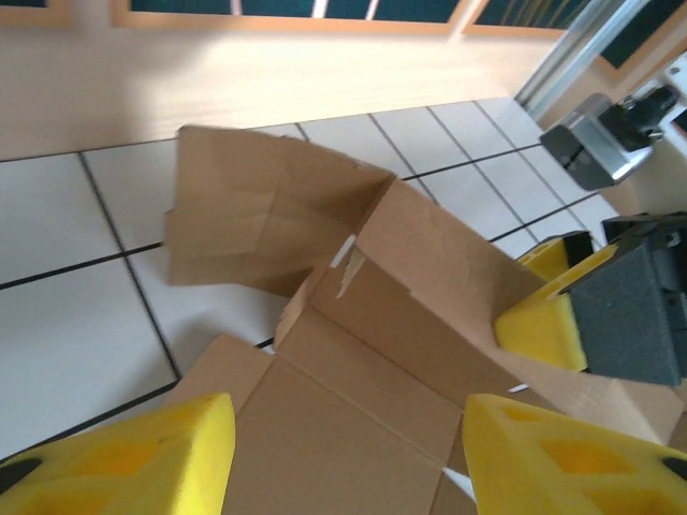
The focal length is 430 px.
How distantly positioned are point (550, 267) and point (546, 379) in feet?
0.241

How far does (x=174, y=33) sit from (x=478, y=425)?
312 millimetres

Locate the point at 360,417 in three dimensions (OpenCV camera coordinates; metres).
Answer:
(0.013, 0.110, 0.296)

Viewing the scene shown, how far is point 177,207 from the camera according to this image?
0.748ft

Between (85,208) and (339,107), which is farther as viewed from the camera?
(339,107)

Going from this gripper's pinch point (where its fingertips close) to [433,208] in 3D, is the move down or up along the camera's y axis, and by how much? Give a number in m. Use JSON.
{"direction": "up", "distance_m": 0.059}

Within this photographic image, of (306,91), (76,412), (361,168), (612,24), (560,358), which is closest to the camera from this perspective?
(560,358)

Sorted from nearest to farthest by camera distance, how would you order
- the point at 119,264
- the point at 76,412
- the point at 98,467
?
1. the point at 98,467
2. the point at 76,412
3. the point at 119,264

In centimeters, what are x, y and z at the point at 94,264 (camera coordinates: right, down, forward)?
(-16.6, 0.3, 28.4)

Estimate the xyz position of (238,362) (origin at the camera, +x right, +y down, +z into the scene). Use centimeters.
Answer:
(-6.9, 6.9, 28.5)

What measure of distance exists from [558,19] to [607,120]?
453mm

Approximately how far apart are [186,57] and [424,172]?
267mm

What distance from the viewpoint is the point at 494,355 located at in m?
0.192

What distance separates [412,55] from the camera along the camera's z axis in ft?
1.459

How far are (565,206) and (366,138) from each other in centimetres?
27.9

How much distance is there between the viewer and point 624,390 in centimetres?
21.2

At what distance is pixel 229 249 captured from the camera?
0.898ft

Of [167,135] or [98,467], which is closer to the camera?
[98,467]

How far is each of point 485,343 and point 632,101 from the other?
12.8cm

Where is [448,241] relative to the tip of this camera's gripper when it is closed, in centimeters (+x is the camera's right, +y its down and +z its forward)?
(5.0, -4.3, 11.0)

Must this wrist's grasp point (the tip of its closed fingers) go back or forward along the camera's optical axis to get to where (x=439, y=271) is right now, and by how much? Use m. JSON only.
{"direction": "forward", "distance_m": 0.102}

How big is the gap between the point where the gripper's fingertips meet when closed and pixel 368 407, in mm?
221

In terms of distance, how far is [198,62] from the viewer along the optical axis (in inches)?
12.48

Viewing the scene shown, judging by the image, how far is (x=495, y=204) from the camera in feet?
1.599

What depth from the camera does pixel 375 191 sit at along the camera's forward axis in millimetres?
217

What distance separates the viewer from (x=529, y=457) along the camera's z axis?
0.064 meters

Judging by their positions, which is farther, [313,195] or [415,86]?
[415,86]
